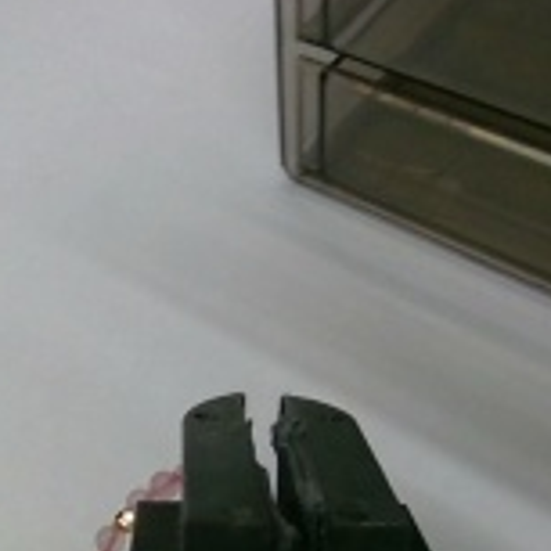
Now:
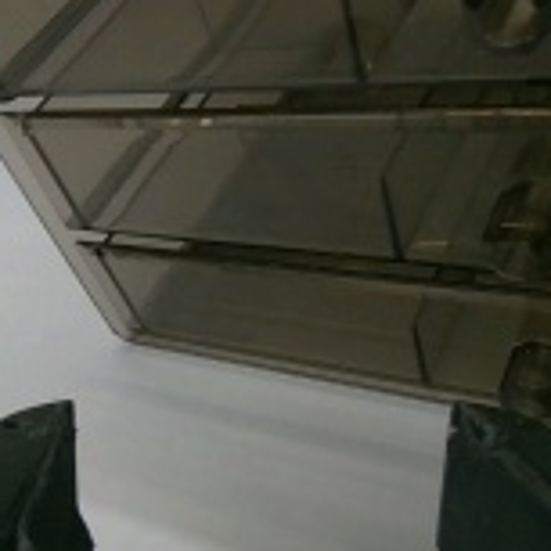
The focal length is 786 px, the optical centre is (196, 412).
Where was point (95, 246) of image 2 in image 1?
[321, 67]
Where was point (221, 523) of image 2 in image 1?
[388, 397]
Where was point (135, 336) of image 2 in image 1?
[302, 176]
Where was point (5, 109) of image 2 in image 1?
out of view
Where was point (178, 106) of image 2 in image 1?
out of view
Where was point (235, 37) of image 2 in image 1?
out of view
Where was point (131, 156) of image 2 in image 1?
out of view
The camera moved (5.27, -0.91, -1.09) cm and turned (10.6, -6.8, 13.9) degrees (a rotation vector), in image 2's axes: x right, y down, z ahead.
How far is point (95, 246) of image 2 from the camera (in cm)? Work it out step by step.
Same point in image 1: (321, 67)
Lens distortion: small
With the camera's turn undone = (321, 67) rotated by (-10.6, 6.8, -13.9) degrees = (340, 194)
Disparity in x = 340 - 95 = 245 px
Pixels from centre = 340 - 196 = 144 px
Depth = (focal length · move right - pixels from centre · move ahead) / disparity = (786 · 5.27 - 144 · (-1.09)) / 245 = (4142.22 - (-156.96)) / 245 = 4299.18 / 245 = 17.5 cm
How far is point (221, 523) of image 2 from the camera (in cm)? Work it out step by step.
Same point in image 1: (388, 397)
Lens distortion: small
With the camera's turn undone = (388, 397) rotated by (-10.6, 6.8, -13.9) degrees = (500, 485)
Disparity in x = 500 - 221 = 279 px
Pixels from centre = 500 - 196 = 304 px
Depth = (focal length · move right - pixels from centre · move ahead) / disparity = (786 · 5.27 - 304 · (-1.09)) / 279 = (4142.22 - (-331.36)) / 279 = 4473.58 / 279 = 16.0 cm
